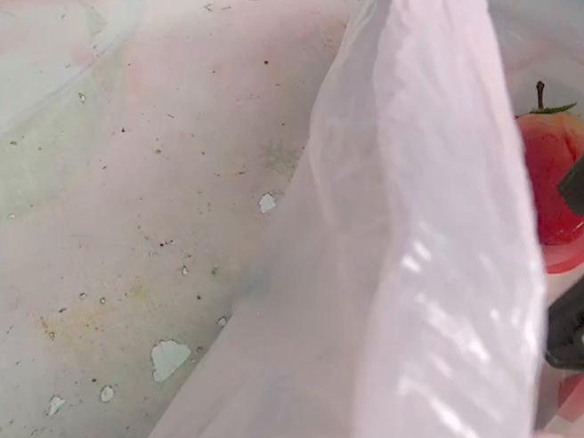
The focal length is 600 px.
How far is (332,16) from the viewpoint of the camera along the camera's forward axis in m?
0.44

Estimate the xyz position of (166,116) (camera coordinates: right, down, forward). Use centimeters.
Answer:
(-7.6, -6.0, 40.0)

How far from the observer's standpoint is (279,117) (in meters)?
0.40

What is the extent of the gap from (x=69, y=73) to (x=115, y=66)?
2.8 cm

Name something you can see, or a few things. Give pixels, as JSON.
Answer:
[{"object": "plastic bag", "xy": [411, 304]}]

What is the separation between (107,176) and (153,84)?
0.07 meters

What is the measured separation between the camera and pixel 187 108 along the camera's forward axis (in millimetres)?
403

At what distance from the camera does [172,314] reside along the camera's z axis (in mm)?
335

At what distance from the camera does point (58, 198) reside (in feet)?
1.22

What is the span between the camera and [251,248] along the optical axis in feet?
1.16

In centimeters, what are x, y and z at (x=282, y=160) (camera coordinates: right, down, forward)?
(-0.3, -3.3, 38.2)

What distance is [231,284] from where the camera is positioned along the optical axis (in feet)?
1.12

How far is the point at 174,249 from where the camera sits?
0.35 meters
